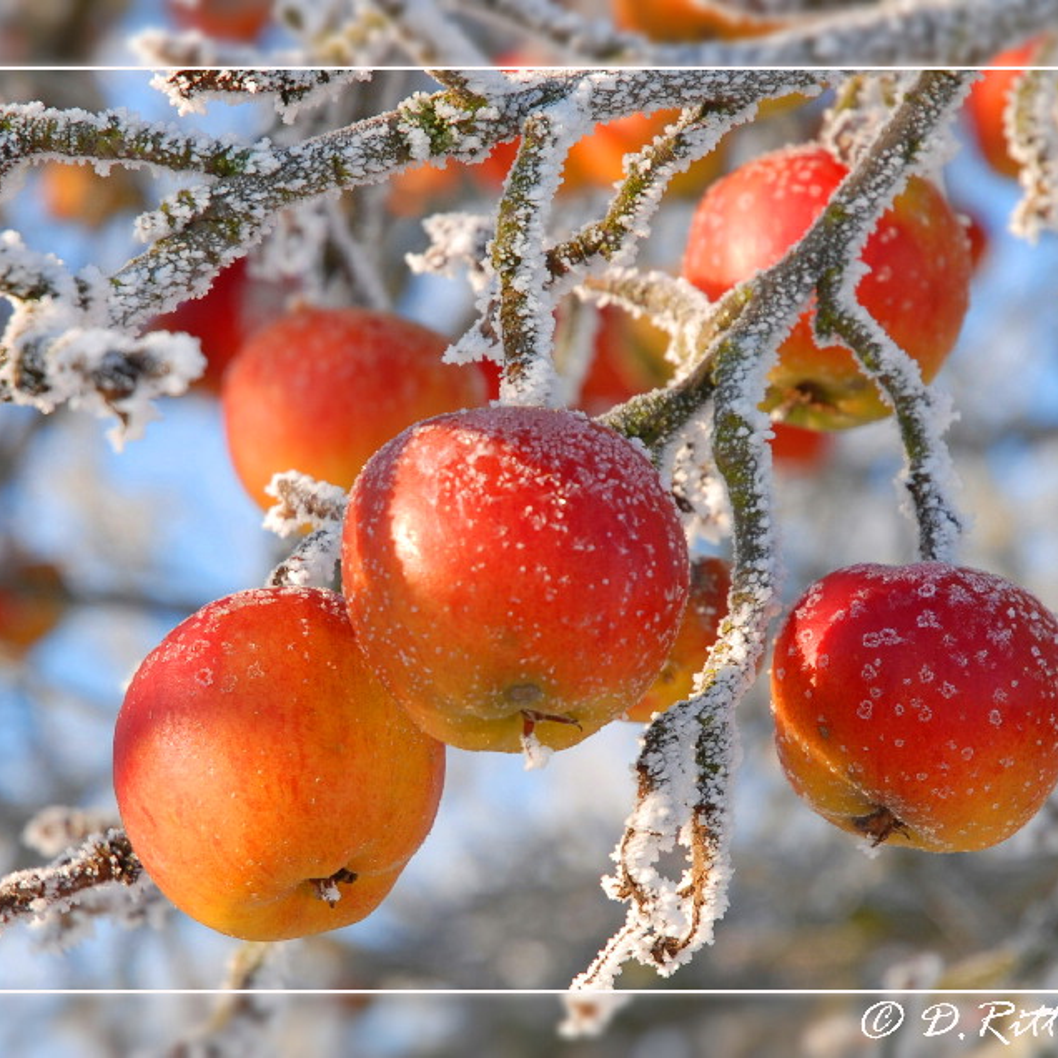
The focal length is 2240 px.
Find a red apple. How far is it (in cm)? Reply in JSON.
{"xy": [271, 767], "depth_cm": 44.6}
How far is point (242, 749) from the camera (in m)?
0.446
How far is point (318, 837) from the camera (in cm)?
45.0
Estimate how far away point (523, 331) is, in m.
0.445
